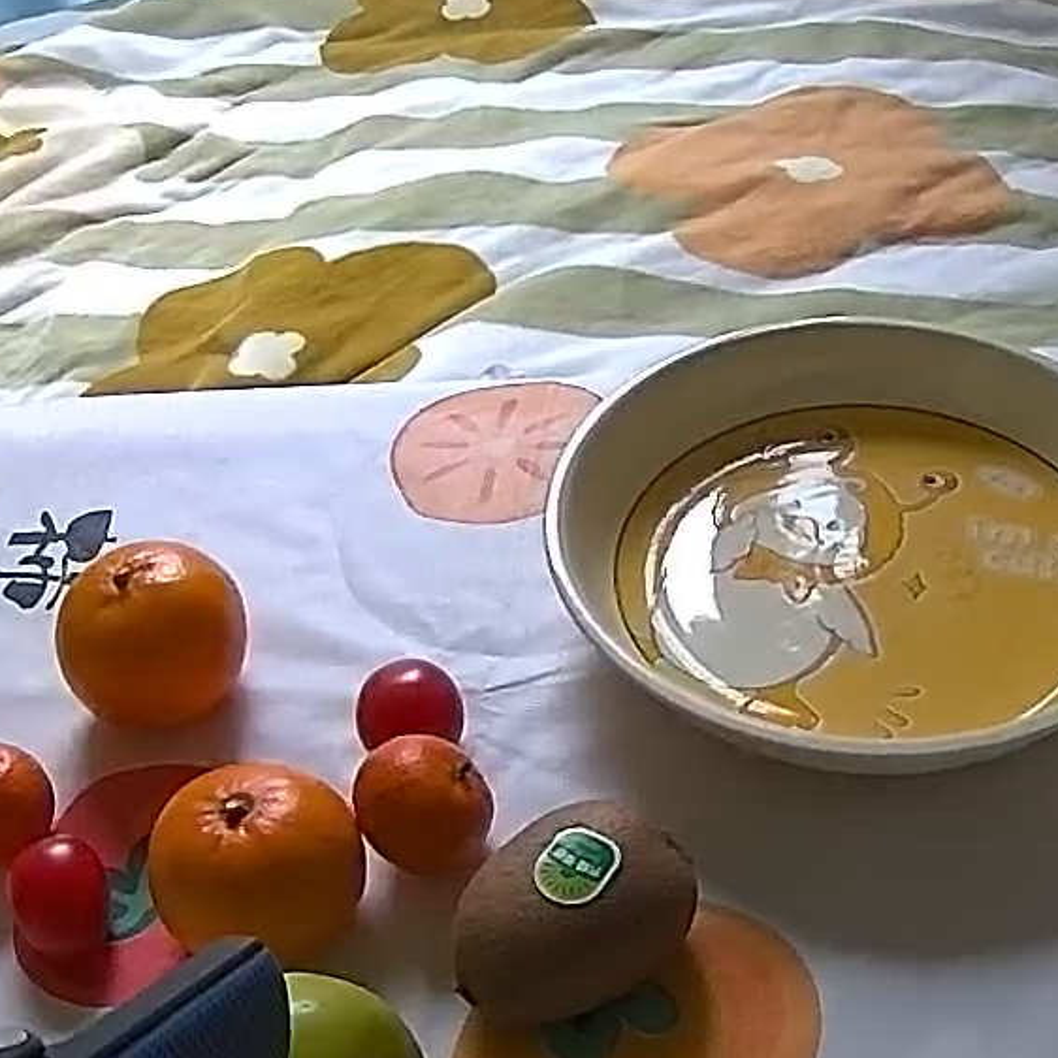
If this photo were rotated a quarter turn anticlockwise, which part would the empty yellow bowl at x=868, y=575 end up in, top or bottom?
top
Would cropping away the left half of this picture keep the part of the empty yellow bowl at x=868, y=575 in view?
yes
